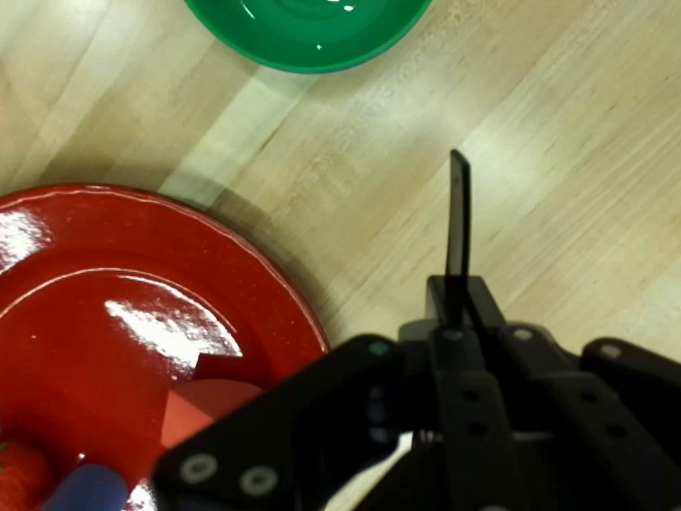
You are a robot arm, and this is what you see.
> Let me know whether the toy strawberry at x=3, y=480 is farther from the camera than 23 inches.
nope
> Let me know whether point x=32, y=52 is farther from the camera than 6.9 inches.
yep
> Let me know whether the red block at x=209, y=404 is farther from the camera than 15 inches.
nope
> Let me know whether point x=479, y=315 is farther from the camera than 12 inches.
nope
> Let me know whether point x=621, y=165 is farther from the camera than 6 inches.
yep
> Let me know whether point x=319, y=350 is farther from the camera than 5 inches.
yep
